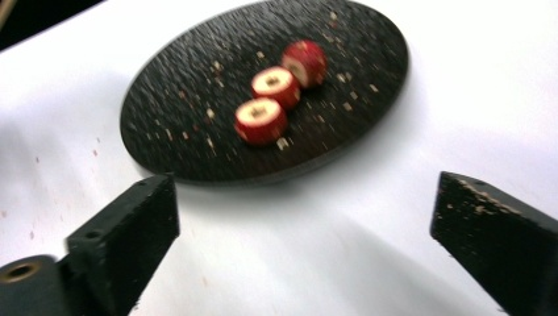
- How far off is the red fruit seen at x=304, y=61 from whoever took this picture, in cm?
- 17.9 centimetres
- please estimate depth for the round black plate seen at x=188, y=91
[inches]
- 9.0 inches
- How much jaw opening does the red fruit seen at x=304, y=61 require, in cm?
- 3.1 centimetres
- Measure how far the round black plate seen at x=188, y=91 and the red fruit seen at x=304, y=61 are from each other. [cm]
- 10.1 centimetres
